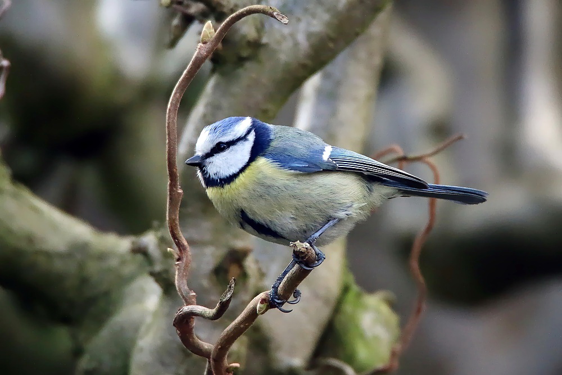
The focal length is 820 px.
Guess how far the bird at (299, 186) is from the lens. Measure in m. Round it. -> Approximately 0.31 m.
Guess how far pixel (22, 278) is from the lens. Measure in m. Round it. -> Approximately 0.43 m.
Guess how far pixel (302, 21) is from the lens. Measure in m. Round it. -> Approximately 0.38 m.
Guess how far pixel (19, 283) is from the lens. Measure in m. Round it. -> Approximately 0.44 m.
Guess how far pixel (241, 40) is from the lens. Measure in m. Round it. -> Approximately 0.36 m.
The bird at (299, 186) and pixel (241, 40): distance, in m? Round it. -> Approximately 0.09 m.
